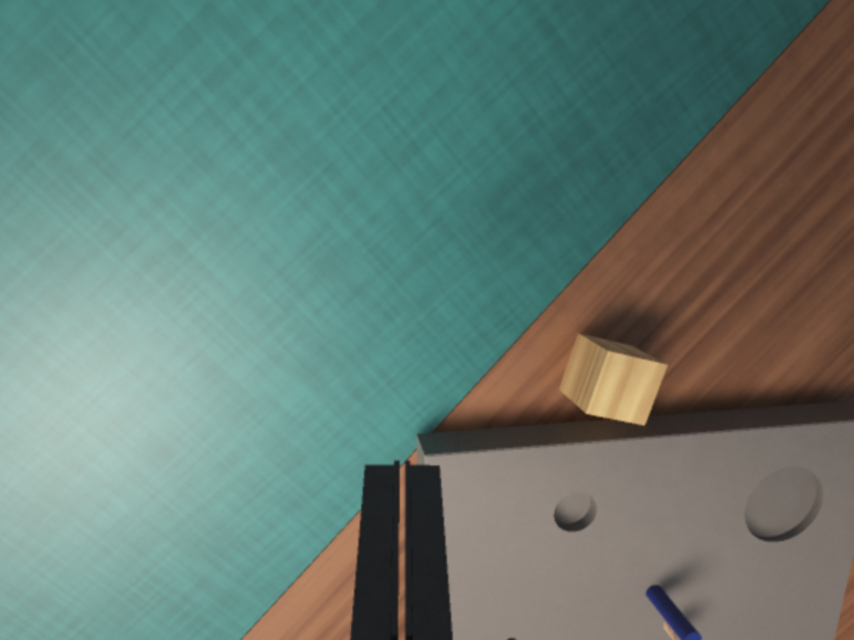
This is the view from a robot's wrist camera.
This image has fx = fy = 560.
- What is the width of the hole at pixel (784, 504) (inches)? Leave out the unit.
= 1.2
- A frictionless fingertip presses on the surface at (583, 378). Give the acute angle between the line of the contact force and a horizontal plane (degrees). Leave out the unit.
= 0
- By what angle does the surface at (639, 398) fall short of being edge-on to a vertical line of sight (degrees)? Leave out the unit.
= 90
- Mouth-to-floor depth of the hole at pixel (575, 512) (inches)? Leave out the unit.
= 0.2
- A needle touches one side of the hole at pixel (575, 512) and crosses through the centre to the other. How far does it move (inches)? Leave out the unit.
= 0.6
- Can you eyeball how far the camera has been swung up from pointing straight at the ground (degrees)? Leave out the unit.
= 18
